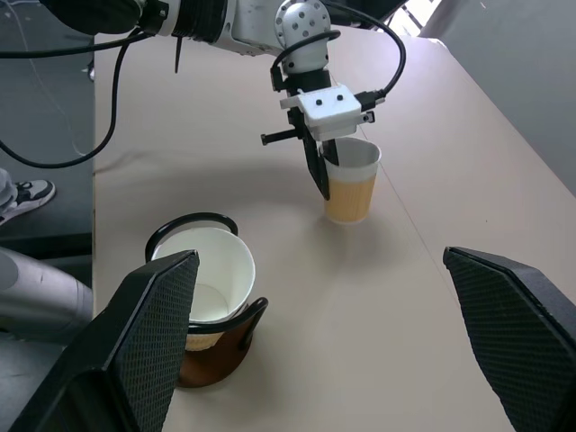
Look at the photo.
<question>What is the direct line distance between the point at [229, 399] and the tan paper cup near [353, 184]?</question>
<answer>249 mm</answer>
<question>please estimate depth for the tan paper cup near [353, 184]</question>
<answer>398 mm</answer>
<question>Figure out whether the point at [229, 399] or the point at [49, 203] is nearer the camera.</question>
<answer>the point at [229, 399]</answer>
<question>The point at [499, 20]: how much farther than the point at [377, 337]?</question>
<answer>656 mm</answer>
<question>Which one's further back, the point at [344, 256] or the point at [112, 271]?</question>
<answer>the point at [344, 256]</answer>
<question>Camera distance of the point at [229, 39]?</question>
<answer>346 mm</answer>
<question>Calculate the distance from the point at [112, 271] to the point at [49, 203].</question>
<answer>1009 mm</answer>
